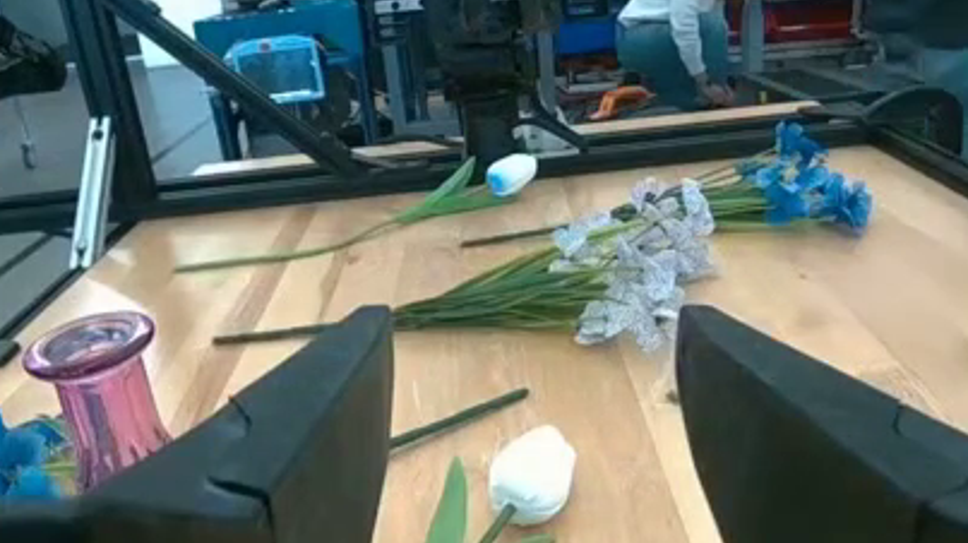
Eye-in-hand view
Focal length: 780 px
The physical width of the white tulip near (536, 460) comes out to 3.4 cm.
For the white tulip near (536, 460) versus the pink vase, closer to the camera is the pink vase.
The direct distance between the pink vase near (87, 354) and the white tulip near (536, 460) works out to 19.0 cm.
